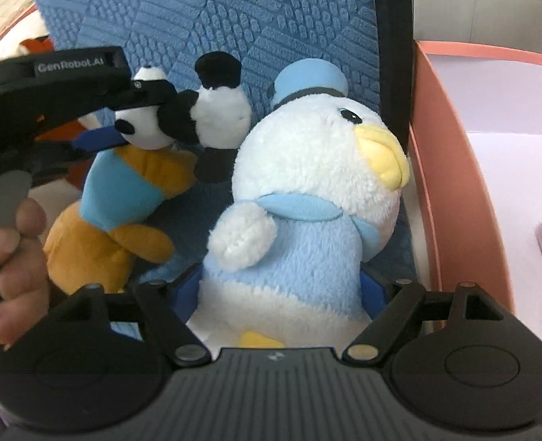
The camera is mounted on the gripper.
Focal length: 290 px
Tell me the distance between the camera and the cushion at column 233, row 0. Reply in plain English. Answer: Roughly 8.1 in from the viewpoint.
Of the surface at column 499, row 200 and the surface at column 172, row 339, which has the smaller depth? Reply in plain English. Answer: Going with the surface at column 172, row 339.
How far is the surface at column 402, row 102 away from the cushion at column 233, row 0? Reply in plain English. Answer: I'd say 7.2 in.
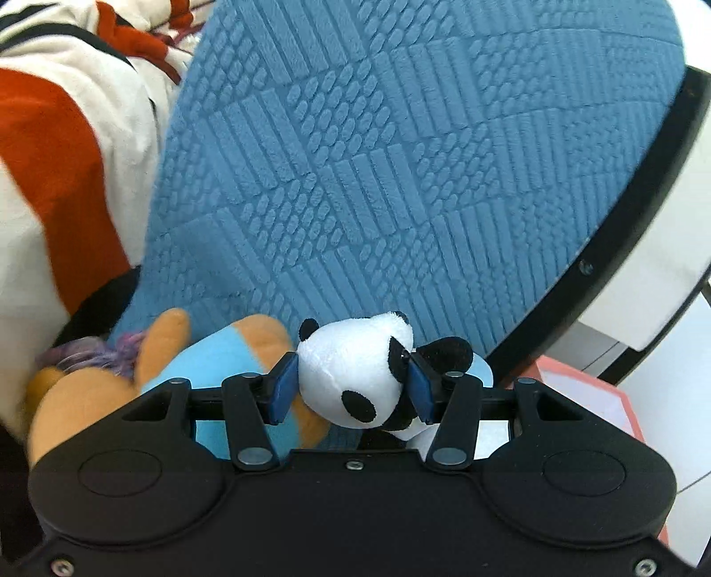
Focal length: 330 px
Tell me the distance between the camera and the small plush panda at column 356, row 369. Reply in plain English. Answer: Roughly 5.2 in from the viewpoint.
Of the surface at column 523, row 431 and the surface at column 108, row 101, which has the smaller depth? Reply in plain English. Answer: Going with the surface at column 523, row 431.
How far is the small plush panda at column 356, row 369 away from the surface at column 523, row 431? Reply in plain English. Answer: I'd say 3.0 in.
